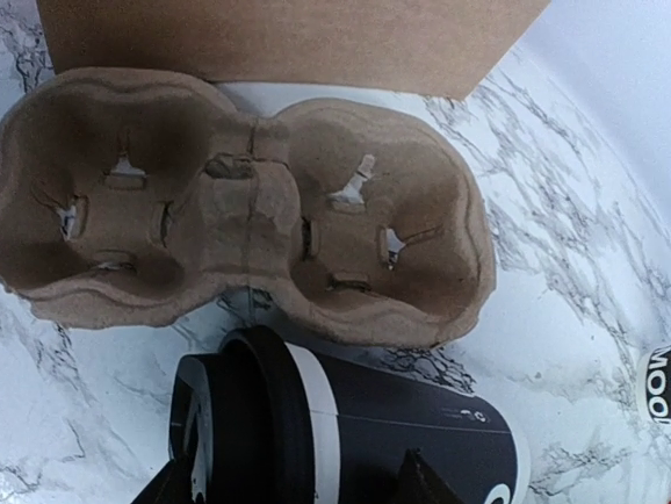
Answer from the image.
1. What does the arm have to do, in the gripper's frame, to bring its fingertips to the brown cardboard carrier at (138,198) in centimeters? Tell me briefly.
6.9 cm to the left, 4.4 cm up and 10.8 cm forward in the gripper frame.
